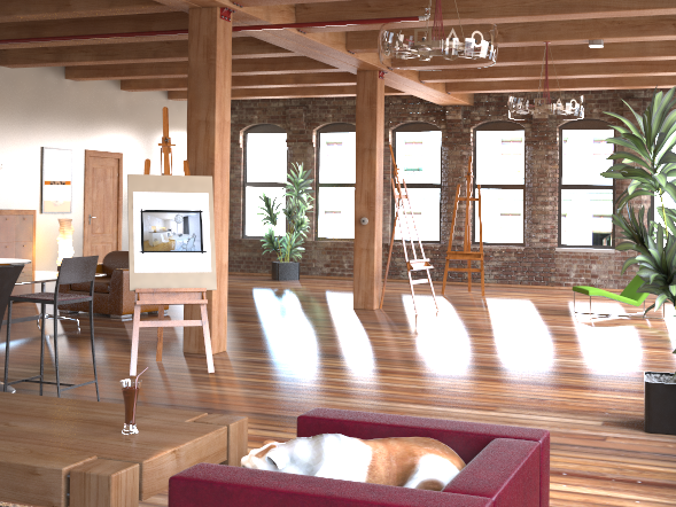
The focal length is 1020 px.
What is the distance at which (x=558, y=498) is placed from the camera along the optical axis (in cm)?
480

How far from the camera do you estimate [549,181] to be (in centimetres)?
1705

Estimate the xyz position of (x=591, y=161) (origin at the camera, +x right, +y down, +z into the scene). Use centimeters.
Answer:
(423, -155, 1696)

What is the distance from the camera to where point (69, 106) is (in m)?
14.8

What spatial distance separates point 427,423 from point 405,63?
410 cm

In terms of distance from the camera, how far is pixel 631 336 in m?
10.9

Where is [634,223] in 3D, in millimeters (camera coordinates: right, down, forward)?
(1829, -190, 6311)

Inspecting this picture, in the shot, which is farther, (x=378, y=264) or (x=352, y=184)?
(x=352, y=184)

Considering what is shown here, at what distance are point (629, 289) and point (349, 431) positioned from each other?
10.1 meters

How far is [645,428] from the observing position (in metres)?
6.23

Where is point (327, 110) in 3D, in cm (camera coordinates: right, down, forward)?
(-19, -260, 1838)

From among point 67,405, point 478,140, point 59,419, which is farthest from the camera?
point 478,140

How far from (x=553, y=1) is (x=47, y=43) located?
5663mm

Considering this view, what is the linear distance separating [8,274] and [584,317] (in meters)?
7.85

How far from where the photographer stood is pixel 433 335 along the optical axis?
10.7 m

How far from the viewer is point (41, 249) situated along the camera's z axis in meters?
14.4

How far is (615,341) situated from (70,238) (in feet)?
24.2

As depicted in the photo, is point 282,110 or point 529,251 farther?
point 282,110

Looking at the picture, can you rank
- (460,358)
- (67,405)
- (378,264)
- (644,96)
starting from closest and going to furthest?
(67,405)
(460,358)
(378,264)
(644,96)

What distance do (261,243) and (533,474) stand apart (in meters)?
15.9

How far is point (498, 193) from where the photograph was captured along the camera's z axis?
690 inches

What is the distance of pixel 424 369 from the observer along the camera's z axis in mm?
8425

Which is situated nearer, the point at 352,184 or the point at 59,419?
the point at 59,419
